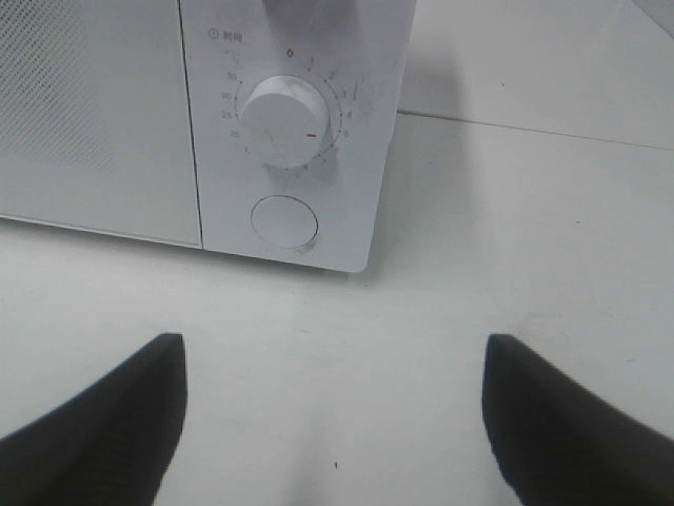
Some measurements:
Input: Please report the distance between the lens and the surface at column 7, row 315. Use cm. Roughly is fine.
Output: 26 cm from the camera.
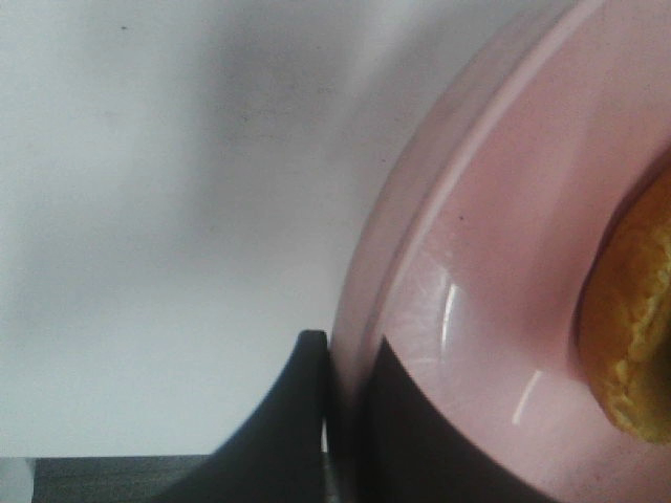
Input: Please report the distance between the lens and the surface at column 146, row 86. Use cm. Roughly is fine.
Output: 15 cm from the camera.
